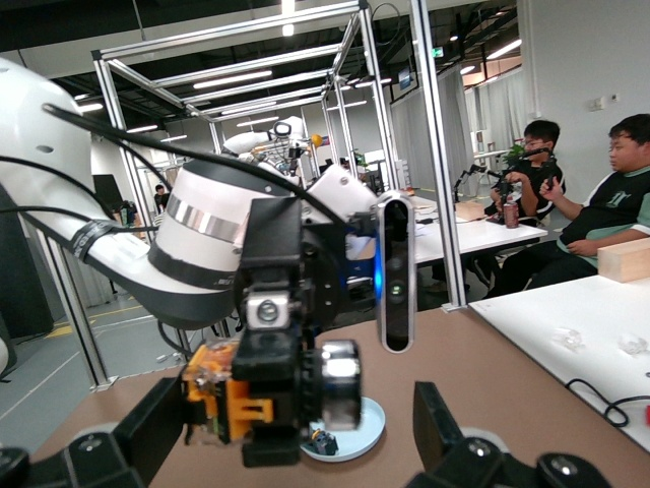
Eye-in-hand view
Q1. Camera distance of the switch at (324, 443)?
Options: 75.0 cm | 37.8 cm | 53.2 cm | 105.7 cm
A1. 75.0 cm

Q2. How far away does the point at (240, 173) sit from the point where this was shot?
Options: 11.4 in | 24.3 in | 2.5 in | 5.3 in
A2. 11.4 in

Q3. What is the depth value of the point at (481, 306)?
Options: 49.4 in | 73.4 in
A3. 49.4 in

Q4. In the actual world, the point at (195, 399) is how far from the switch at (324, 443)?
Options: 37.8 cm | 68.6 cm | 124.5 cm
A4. 68.6 cm

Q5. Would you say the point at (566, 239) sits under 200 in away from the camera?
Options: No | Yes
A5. Yes

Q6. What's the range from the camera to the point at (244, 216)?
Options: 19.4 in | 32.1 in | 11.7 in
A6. 11.7 in

